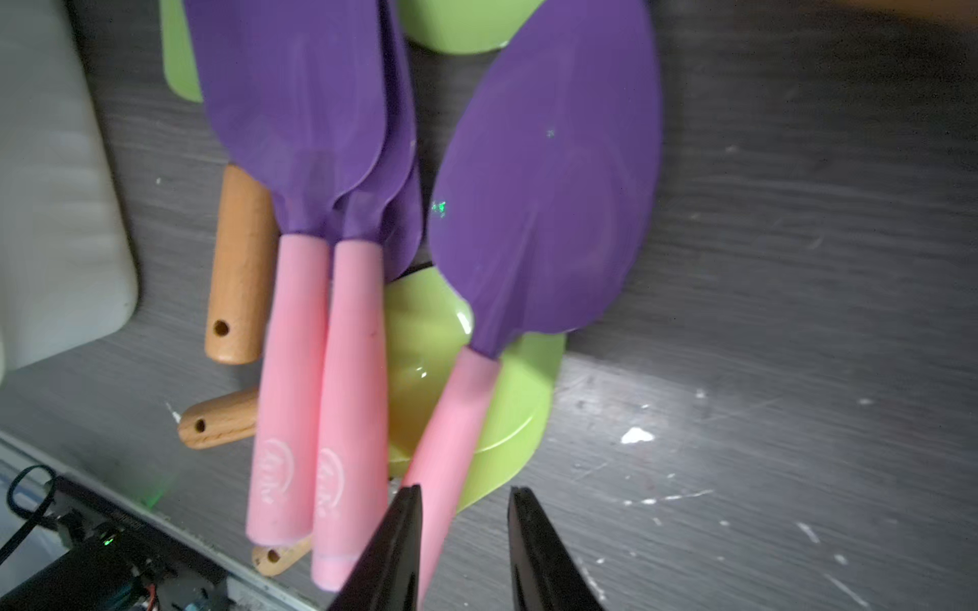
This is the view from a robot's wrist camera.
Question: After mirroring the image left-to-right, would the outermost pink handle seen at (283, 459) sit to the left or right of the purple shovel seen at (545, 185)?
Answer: Right.

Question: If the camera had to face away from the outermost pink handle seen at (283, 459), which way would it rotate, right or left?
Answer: Right.

